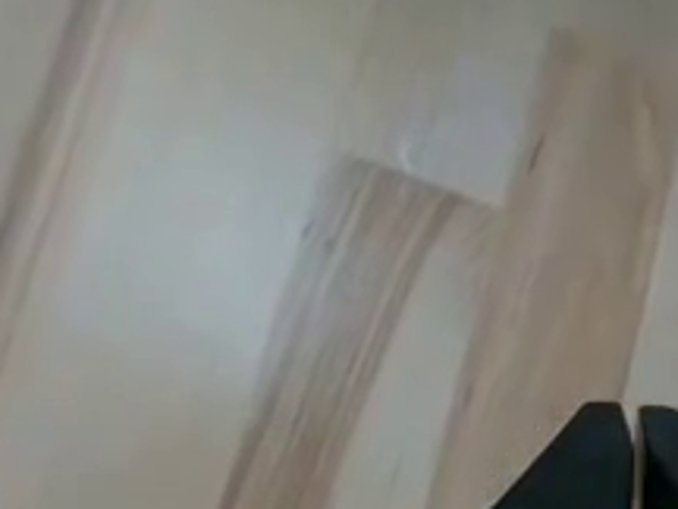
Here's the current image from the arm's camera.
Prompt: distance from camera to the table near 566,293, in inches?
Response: 9.4

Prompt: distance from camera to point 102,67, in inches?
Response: 8.6

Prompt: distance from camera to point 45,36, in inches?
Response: 8.5

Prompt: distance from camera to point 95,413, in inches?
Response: 8.3

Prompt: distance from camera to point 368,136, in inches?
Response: 9.1

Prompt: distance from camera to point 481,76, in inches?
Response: 9.4

